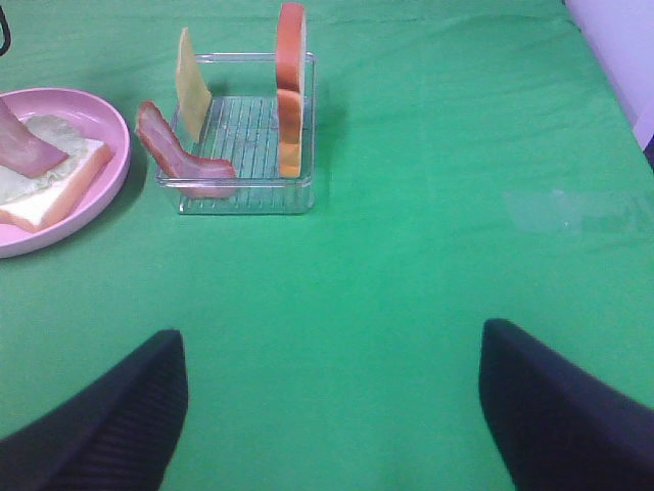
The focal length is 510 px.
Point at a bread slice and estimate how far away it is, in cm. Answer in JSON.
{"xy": [39, 210], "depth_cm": 43.7}
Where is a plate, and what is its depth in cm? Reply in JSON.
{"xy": [92, 115], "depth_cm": 52.7}
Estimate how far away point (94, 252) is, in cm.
43.8
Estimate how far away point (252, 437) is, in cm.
34.1
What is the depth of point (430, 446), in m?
0.336
